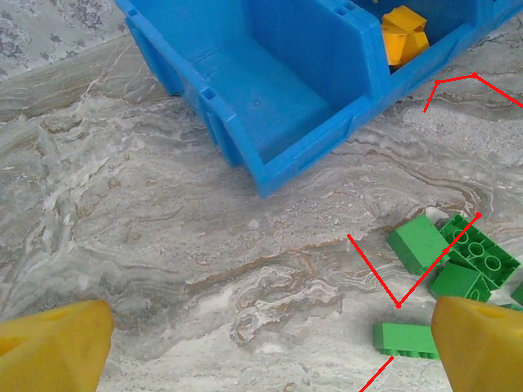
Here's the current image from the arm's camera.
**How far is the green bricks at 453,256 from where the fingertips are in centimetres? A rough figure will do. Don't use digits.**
Twenty-five centimetres

